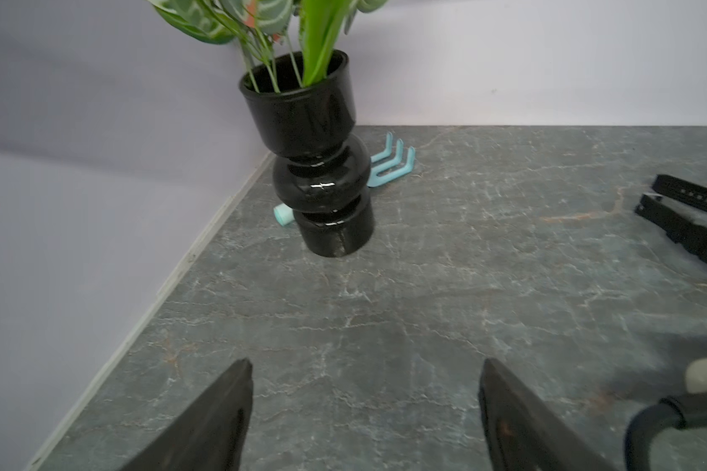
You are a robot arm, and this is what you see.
From the fingertips, how would one move along the gripper's axes to arrive at the black vase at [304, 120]? Reply in plain English.
Looks like 1.8 in to the left, 1.9 in up and 6.8 in forward.
